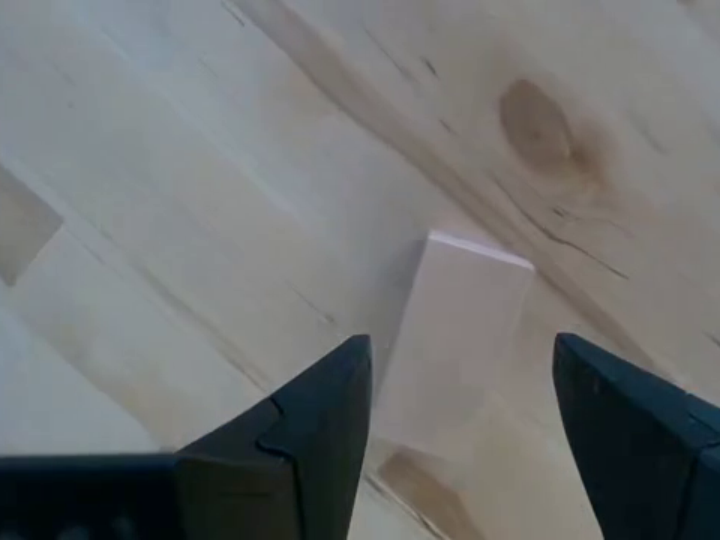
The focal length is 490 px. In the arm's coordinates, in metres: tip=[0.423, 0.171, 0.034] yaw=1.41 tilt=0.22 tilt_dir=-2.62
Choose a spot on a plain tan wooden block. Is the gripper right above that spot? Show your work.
Plain tan wooden block: at (464, 306)
Going straight down, the gripper lands at: (473, 323)
Error right in the image ~ -0.003 m
Error up in the image ~ 0.005 m
Image right, in the arm's axes = (cos(yaw), sin(yaw)) = (cos(1.41), sin(1.41)) = (0.160, 0.987)
Image up, in the arm's axes = (-sin(yaw), cos(yaw)) = (-0.987, 0.160)
Move = error right * image right + error up * image up = -0.003 * (0.160, 0.987) + 0.005 * (-0.987, 0.160) = (-0.005, -0.002) m
Goal = tip + move = (0.423, 0.171) + (-0.005, -0.002) = (0.418, 0.169) m
Length of the move = sqrt((-0.005)**2 + (-0.002)**2) = 0.005 m
Lined up (within 0.02 m)? 0.005 < 0.02, so yes
